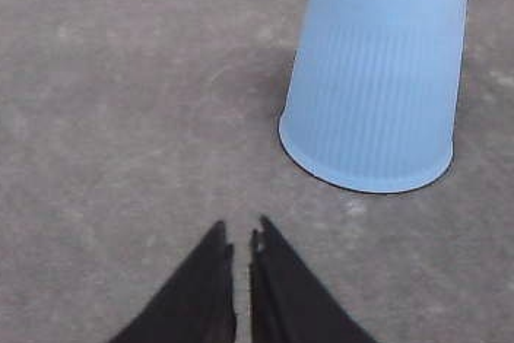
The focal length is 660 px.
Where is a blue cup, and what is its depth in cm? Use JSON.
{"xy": [367, 118], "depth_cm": 28.3}
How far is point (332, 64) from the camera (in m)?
0.280
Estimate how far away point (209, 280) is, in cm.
9.8
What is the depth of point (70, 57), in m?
0.386
